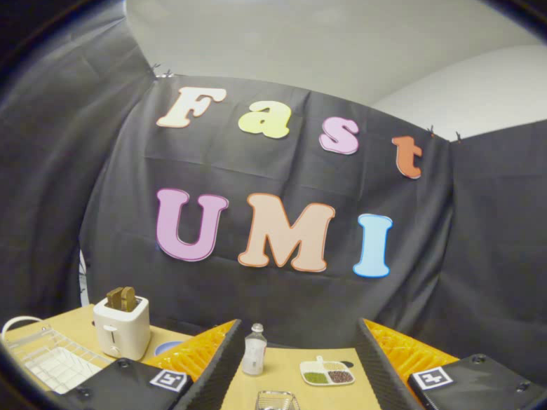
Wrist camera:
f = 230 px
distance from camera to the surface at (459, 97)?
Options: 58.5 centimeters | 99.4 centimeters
99.4 centimeters

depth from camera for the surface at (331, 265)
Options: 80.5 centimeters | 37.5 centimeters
80.5 centimeters

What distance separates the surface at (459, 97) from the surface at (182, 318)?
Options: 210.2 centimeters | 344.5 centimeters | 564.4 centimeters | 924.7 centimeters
210.2 centimeters

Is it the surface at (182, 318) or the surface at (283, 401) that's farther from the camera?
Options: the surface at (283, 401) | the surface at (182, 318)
the surface at (182, 318)

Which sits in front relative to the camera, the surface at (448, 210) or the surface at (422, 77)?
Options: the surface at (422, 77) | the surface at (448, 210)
the surface at (448, 210)

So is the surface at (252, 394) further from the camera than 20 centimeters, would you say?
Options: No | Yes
Yes

